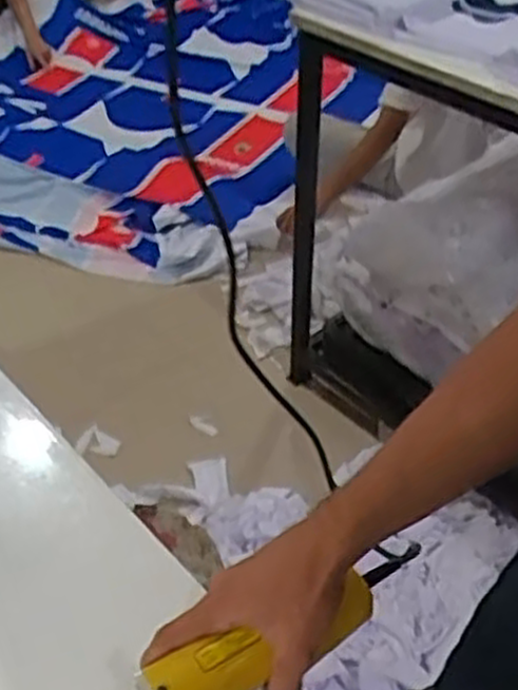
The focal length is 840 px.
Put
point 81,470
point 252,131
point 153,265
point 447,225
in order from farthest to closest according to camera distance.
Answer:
point 252,131 → point 153,265 → point 447,225 → point 81,470

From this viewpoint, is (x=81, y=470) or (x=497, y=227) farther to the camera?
(x=497, y=227)

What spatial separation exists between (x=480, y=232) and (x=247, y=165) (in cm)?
121.1

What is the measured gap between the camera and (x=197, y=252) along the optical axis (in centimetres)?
226.8

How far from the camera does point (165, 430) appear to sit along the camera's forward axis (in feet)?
6.20

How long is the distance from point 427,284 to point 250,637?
48.65 inches

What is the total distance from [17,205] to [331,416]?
4.337 feet

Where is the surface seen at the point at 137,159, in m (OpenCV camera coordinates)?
(-0.382, -0.570, 2.686)

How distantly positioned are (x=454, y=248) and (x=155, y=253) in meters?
1.05

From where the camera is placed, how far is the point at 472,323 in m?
1.60

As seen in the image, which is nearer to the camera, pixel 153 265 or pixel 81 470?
pixel 81 470

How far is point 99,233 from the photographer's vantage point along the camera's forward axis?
8.035ft

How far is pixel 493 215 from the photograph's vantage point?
161.2 cm

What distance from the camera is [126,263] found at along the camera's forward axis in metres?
2.40

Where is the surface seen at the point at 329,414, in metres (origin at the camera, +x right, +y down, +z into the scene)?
(0.155, 0.155, 1.859)

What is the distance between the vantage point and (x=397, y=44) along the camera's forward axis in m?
1.40

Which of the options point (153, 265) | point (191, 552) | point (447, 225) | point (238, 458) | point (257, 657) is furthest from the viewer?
point (153, 265)

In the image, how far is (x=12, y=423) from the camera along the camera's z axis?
0.83m

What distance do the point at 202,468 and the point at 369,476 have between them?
1.28 meters

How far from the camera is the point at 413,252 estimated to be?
5.672 ft

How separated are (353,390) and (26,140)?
62.10 inches

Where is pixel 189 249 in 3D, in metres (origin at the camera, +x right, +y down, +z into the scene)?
(-0.188, -0.250, 2.277)

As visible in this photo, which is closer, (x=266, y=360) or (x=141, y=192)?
(x=266, y=360)
